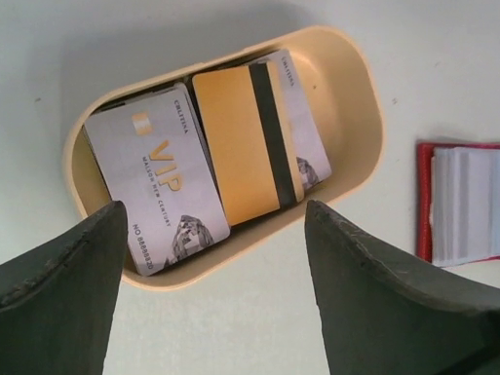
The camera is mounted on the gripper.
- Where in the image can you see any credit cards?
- column 248, row 145
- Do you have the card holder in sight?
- Yes
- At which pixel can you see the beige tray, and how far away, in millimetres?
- column 362, row 111, 273 mm
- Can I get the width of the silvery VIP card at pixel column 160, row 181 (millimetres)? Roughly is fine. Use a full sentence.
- The width across the silvery VIP card at pixel column 160, row 181 works out to 55 mm.
